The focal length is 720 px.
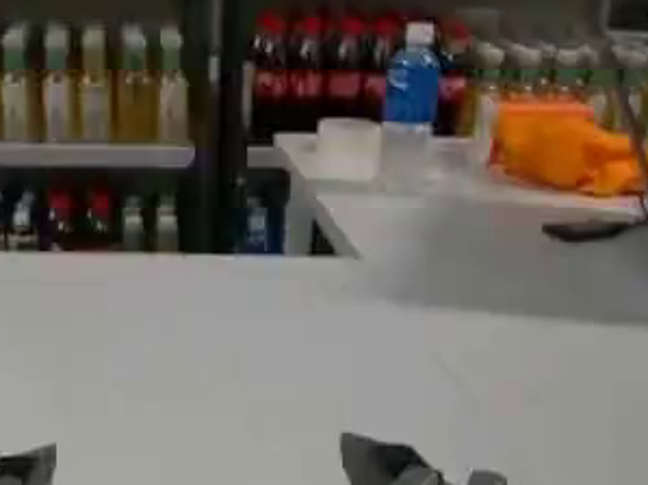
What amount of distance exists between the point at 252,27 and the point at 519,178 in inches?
19.62

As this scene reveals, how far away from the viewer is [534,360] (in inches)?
22.31

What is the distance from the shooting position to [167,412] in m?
0.433

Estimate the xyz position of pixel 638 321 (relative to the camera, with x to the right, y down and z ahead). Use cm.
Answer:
(25.9, 6.9, 65.8)

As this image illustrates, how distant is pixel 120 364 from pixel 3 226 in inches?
38.77

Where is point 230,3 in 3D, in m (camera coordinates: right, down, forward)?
(-0.158, -0.392, 1.211)

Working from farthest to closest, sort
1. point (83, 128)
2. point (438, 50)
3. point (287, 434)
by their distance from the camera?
1. point (438, 50)
2. point (83, 128)
3. point (287, 434)

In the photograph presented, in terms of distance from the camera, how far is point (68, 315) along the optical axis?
0.541m

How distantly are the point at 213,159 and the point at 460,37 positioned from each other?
22.00 inches

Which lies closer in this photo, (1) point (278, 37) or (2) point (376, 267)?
(2) point (376, 267)

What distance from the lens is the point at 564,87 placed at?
1.558m

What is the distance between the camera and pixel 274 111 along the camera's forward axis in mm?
1417

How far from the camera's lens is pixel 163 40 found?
1.328 metres

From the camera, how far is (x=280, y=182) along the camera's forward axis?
1540 millimetres

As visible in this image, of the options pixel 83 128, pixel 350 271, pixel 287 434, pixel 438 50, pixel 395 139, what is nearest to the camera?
pixel 287 434

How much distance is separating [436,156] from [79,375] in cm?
82.9

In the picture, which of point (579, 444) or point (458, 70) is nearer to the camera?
point (579, 444)

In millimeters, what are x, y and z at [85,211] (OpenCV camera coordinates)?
(-474, -65, 1385)

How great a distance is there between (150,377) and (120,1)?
4.271ft

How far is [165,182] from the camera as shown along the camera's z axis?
156.0 centimetres

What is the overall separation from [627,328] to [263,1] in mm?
1142

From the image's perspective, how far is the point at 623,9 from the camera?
1798mm

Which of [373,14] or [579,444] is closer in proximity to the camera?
[579,444]
